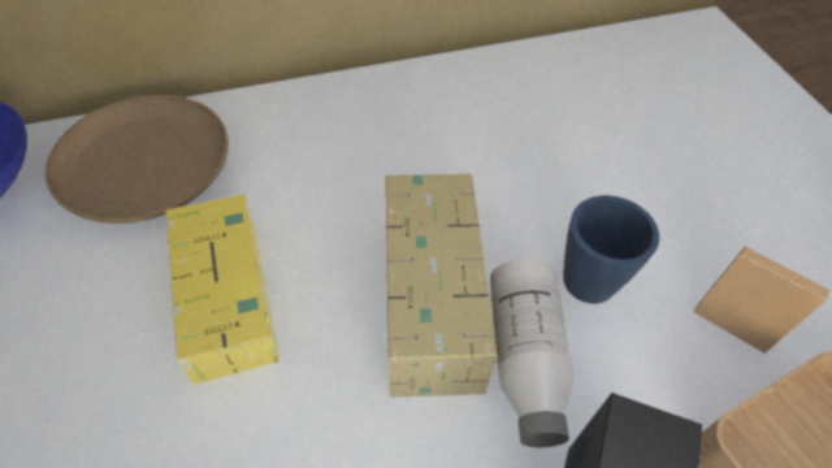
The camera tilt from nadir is 37°.
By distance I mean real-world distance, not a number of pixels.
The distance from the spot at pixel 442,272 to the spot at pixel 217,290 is 6.1 inches.
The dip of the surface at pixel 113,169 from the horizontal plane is 0°.
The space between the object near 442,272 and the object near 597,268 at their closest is 2.4 inches.
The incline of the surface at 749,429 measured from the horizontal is 0°.
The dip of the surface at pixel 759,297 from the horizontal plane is 90°.
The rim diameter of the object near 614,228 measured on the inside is 2.0 inches.
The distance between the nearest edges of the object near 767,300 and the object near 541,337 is 4.2 inches.
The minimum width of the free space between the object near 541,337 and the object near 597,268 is 0.4 inches.
